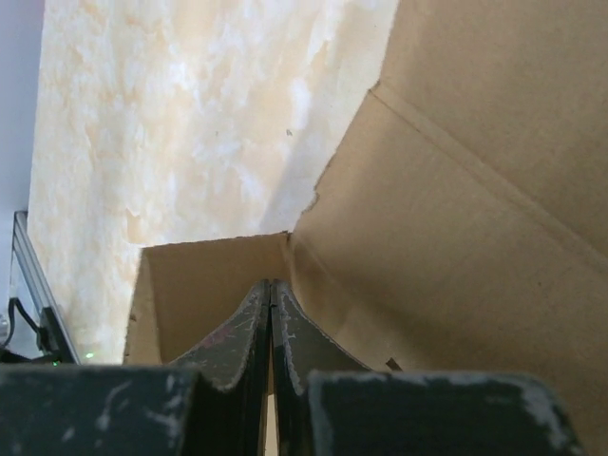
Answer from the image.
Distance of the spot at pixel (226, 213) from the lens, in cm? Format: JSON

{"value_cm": 25.2}

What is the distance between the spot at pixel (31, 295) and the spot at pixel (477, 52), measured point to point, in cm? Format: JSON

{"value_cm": 69.5}

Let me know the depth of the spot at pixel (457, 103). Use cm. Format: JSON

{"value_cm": 14.8}

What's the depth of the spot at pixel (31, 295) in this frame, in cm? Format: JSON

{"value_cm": 61.3}

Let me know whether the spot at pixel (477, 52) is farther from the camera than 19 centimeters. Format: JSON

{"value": false}

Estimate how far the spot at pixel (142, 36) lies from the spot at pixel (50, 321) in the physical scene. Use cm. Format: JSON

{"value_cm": 41.4}

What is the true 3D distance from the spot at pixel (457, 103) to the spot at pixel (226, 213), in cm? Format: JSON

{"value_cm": 15.0}

